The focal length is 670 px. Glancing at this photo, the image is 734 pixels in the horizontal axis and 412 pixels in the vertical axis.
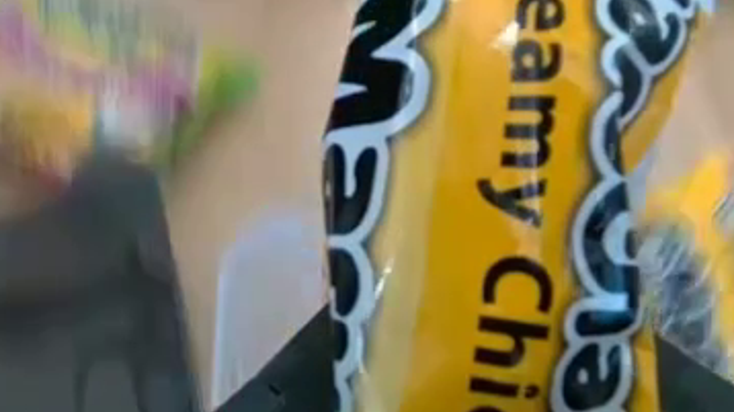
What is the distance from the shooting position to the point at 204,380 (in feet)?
0.879

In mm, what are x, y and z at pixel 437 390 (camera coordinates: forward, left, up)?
(60, -6, -17)

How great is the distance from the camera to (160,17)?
378 millimetres

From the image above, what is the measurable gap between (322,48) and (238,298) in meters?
0.152

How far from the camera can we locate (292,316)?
286 mm

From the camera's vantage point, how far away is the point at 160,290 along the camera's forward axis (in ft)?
0.951

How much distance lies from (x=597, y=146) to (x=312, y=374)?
40 mm

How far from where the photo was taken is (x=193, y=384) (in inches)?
10.50

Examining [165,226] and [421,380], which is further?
[165,226]

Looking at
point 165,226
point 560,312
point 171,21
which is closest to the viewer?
point 560,312

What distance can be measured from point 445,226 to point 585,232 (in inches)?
0.51

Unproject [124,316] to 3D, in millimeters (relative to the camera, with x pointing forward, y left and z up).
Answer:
(283, 104, -47)

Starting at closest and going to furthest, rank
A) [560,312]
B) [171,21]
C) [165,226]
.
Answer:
[560,312], [165,226], [171,21]

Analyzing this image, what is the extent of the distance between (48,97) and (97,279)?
0.111 m

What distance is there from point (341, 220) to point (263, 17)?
1.109 feet

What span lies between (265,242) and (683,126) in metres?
0.224

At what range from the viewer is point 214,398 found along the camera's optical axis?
0.868ft

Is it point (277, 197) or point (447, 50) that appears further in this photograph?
point (277, 197)

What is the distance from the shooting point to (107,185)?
30.5 centimetres

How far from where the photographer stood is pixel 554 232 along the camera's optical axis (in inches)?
2.38

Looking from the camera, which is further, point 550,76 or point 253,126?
point 253,126

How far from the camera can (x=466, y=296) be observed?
6.0 centimetres

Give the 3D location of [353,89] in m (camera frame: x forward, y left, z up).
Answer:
(0.066, 0.001, 0.011)
